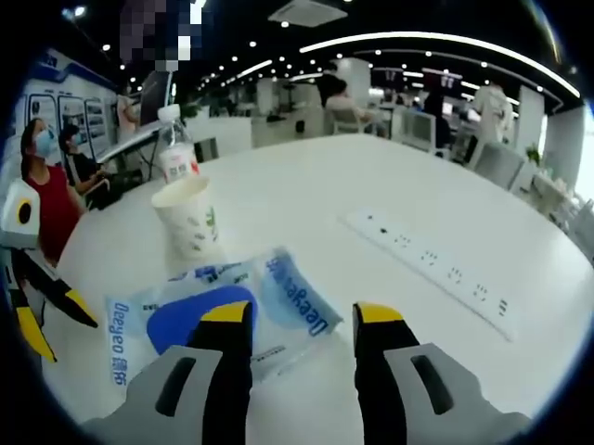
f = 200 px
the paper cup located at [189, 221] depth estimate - 6.7 in.
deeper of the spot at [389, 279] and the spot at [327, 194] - The spot at [327, 194].
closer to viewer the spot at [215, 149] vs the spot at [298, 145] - The spot at [298, 145].
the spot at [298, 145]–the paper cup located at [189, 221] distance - 20.8 in.
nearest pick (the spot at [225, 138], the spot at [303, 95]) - The spot at [225, 138].
